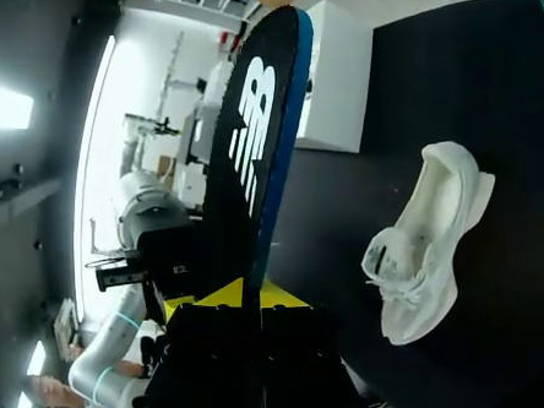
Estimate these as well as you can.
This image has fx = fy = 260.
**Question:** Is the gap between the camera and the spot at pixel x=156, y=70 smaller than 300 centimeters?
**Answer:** Nope

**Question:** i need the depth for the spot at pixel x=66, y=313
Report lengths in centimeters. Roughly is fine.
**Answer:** Maybe 354 centimeters.

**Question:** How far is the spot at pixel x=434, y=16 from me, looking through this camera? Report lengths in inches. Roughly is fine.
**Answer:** 13 inches.

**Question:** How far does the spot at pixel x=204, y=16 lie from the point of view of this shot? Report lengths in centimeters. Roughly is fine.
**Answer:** It's 381 centimeters away.

